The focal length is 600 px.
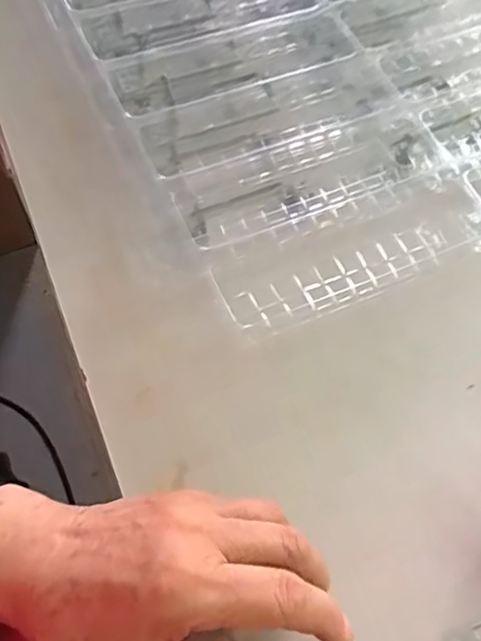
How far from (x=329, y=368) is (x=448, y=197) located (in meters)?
0.140

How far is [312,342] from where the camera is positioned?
35.4 centimetres

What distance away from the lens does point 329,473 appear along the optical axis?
1.111 ft

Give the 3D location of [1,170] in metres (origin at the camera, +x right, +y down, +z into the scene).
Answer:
(-0.431, -0.264, 1.120)

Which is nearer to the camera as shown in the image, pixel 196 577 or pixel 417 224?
pixel 196 577

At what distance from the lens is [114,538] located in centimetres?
25.8

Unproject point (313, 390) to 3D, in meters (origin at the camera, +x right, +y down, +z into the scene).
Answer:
(0.043, 0.042, 0.350)

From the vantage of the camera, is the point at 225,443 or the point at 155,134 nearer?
the point at 225,443

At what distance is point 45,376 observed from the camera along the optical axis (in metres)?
1.274

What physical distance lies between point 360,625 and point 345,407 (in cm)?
11.7

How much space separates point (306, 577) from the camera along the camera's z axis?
0.841ft

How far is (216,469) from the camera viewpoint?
0.338 metres

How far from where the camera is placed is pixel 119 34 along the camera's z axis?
44.9 cm

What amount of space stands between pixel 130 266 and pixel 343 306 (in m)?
0.140

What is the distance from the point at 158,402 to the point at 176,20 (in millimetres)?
290

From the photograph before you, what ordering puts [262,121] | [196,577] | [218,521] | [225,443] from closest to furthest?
[196,577] < [218,521] < [225,443] < [262,121]

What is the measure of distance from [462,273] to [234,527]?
0.749 feet

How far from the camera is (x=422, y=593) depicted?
12.33 inches

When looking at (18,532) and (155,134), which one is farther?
(155,134)

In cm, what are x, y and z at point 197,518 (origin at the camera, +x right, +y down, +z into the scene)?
(-1.9, 9.0, 26.4)

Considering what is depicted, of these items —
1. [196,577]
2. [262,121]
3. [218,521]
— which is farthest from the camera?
[262,121]

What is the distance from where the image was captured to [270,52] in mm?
454

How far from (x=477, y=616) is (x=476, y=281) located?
0.201 m
